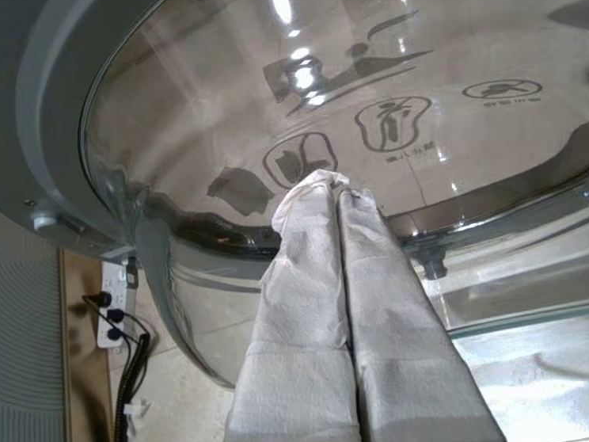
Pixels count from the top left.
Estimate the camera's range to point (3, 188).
~12.6 inches.
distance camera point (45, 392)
~46.1 inches.
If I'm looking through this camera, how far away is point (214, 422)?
~39.9 inches.
